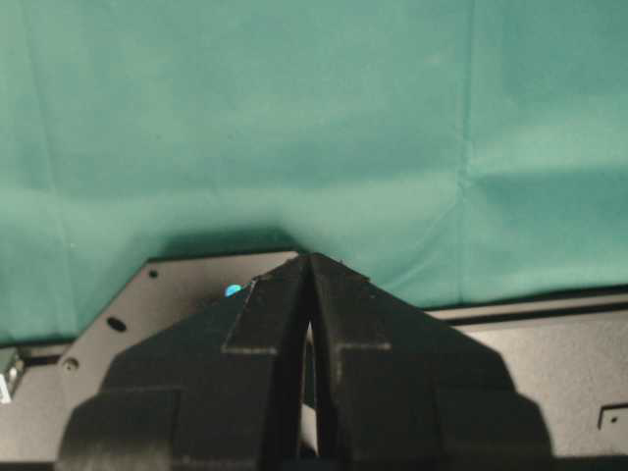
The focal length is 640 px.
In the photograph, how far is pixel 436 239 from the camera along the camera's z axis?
394mm

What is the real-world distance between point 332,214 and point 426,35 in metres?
0.113

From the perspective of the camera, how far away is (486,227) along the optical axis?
39.5cm

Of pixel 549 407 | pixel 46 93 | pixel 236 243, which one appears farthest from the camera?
pixel 549 407

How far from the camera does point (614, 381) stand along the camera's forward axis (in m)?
0.452

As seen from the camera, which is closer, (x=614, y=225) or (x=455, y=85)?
(x=455, y=85)

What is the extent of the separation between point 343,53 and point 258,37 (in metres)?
0.047

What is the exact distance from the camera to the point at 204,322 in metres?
0.105

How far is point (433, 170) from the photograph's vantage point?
37.7 centimetres

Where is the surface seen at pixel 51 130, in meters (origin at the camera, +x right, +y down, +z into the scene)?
(-0.139, -0.062, 0.343)

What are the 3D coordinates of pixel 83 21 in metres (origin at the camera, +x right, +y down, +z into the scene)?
(-0.115, -0.114, 0.324)

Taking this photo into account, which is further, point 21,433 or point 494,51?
point 21,433

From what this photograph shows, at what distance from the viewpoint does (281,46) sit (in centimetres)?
34.0

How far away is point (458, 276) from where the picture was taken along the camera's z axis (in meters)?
0.406

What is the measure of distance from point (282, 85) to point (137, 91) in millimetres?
77

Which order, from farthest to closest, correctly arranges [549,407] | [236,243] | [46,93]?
[549,407] > [236,243] > [46,93]

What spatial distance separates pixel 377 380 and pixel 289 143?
0.285 m

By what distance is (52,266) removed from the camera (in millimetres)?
373

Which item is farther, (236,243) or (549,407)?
(549,407)

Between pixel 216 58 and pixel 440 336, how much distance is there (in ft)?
0.901

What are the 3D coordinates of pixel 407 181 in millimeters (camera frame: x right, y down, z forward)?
(58, -38, 377)

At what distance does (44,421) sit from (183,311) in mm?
129

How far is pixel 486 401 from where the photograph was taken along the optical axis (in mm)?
83
